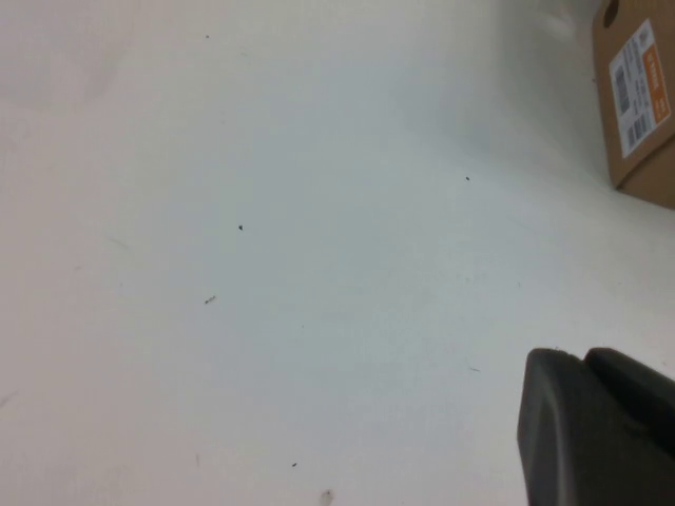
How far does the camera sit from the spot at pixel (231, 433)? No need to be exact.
31 cm
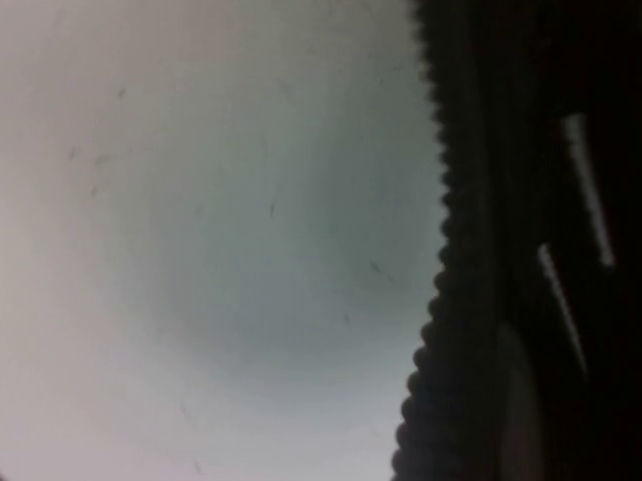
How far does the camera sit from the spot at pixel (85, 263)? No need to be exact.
25 cm
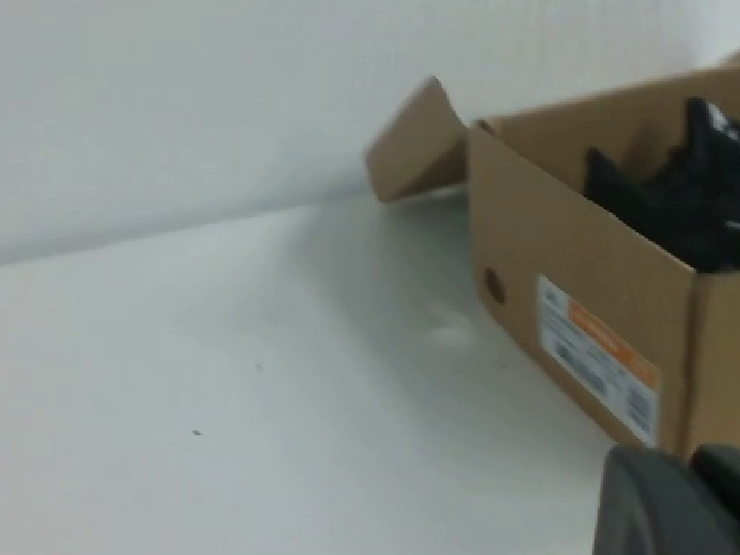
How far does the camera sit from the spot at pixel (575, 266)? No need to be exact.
49 cm
